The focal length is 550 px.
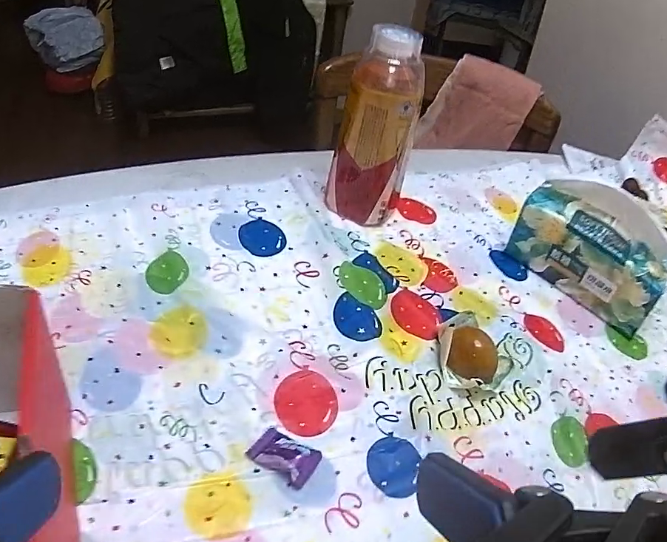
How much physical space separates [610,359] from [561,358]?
61mm

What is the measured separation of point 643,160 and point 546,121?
21.9 cm

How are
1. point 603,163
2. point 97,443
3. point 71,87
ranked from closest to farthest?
point 97,443 < point 603,163 < point 71,87

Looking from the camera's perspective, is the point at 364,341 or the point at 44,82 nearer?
the point at 364,341

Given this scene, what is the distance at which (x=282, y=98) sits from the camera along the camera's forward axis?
6.282 feet

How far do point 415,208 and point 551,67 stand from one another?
0.848m

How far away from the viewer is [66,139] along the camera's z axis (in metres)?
1.936

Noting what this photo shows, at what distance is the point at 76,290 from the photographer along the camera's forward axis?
0.401 meters

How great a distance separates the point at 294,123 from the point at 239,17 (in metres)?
0.443

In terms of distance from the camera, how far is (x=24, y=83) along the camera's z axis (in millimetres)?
2292

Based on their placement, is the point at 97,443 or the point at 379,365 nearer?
the point at 97,443

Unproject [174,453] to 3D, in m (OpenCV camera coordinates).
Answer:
(-0.096, 0.112, 0.315)

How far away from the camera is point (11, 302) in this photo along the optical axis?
25.8 cm

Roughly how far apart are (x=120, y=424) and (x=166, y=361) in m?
0.060

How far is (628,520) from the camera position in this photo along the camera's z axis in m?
0.081

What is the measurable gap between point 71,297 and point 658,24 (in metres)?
1.103

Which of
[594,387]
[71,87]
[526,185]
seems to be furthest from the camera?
[71,87]

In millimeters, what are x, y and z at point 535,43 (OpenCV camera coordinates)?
(501, -548, 1192)

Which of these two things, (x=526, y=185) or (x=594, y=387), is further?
(x=526, y=185)

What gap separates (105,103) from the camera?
77.08 inches

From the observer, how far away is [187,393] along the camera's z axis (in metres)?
0.349

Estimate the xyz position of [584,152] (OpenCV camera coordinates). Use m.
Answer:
(0.387, -0.185, 0.769)

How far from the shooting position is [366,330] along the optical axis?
41.8 cm
